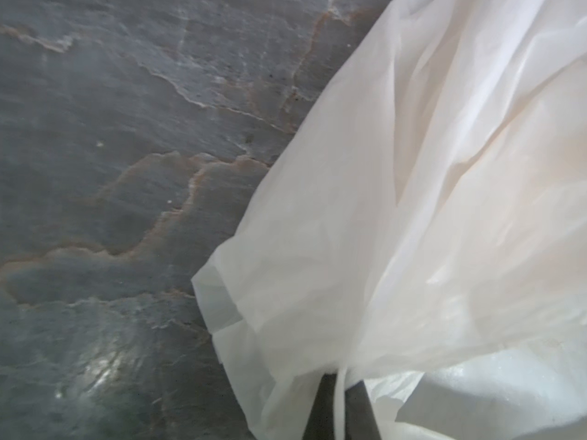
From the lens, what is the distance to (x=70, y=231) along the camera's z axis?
10.5 cm

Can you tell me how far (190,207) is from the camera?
0.111 m

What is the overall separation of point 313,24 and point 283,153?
0.163ft

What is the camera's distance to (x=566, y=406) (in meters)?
0.126

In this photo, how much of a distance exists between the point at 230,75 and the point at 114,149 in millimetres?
44

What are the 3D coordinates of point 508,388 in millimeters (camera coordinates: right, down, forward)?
(93, 68, 121)

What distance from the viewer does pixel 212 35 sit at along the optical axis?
0.114 metres

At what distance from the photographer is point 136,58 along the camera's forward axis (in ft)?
0.359

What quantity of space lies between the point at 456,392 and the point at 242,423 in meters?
0.085

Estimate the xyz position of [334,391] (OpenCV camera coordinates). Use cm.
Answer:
(1.1, 4.1, 7.9)

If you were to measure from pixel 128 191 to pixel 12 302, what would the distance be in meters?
0.041

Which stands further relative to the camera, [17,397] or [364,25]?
[364,25]

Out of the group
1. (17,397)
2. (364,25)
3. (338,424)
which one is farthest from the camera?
(364,25)

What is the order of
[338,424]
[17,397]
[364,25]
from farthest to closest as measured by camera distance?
[364,25] > [17,397] > [338,424]

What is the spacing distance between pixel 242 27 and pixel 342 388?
0.382ft

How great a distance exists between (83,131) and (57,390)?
0.073 metres

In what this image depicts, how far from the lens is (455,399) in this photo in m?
0.120

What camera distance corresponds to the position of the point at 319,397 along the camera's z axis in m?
0.078

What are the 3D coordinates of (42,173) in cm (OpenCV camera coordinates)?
(-7.3, -1.3, 10.4)

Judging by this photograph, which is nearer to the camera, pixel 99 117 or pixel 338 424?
pixel 338 424

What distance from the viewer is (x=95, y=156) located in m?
0.107

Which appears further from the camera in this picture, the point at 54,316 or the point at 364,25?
the point at 364,25

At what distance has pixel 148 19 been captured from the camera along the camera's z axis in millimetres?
110
